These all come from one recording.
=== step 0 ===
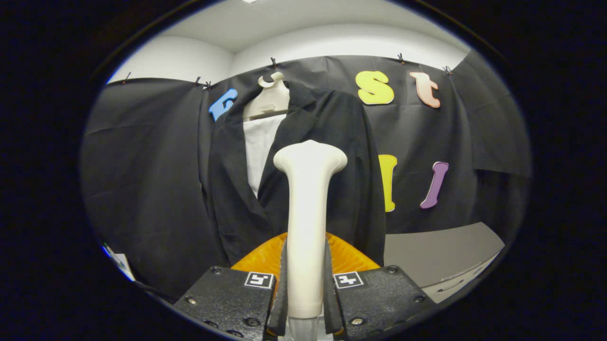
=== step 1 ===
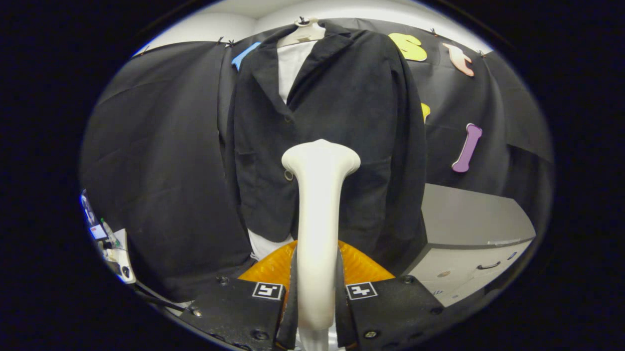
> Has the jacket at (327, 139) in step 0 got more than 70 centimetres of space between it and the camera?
Nope
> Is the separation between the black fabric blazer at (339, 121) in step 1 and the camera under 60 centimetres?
Yep
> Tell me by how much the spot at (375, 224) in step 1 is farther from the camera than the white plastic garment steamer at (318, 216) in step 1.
15.4 centimetres behind.
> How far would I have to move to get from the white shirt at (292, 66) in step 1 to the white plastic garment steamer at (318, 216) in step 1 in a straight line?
Around 34.8 centimetres, point to point.
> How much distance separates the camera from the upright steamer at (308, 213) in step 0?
Roughly 11.9 centimetres.
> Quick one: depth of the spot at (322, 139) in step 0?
Close to 27.6 centimetres.
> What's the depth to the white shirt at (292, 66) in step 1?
26.9 centimetres from the camera.
